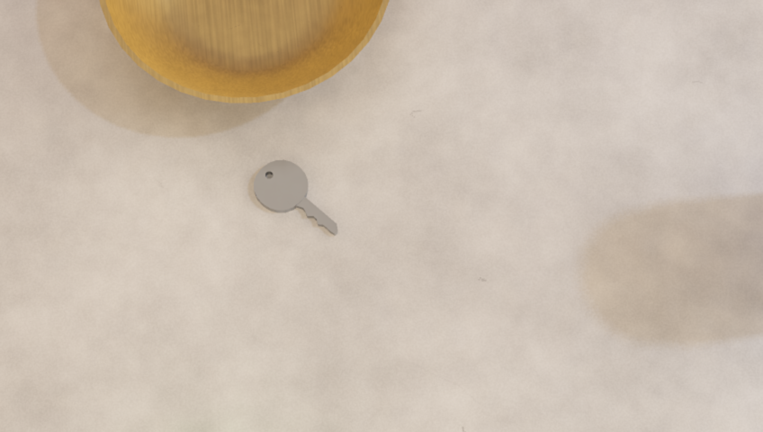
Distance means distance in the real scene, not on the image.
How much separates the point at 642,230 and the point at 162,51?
0.254 meters

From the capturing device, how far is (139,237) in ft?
3.446

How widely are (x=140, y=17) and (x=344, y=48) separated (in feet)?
0.342

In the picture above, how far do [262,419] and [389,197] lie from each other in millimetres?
128

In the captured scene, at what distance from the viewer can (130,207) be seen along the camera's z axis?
3.465 feet

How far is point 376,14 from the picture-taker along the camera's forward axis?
1.054m

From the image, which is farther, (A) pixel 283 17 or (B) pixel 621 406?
(A) pixel 283 17

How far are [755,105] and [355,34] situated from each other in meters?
0.203

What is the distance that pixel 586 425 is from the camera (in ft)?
3.328

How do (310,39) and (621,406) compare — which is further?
(310,39)

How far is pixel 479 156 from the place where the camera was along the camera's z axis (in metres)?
1.065

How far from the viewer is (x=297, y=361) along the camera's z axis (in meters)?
1.027

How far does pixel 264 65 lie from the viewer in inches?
42.50

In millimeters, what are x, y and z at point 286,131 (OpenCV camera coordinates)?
(-47, -42, 1071)

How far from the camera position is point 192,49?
1083mm

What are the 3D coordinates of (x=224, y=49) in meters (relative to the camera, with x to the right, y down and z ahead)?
(-0.079, -0.084, 1.083)

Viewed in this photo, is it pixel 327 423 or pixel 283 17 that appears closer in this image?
pixel 327 423
